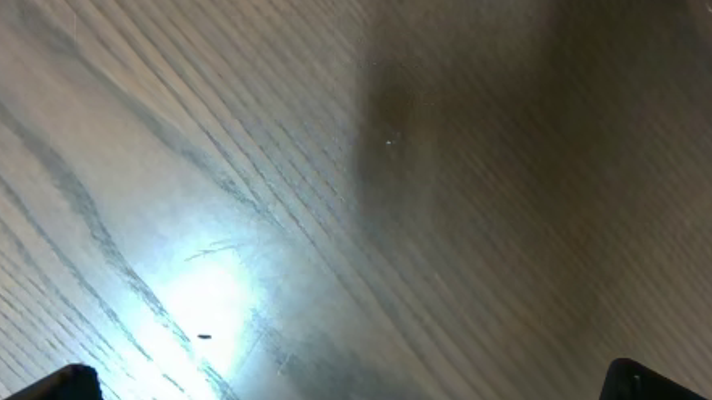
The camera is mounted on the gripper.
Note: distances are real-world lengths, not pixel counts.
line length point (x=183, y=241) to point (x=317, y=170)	68mm
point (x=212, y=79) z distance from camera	222mm
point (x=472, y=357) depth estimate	236mm
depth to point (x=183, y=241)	230mm
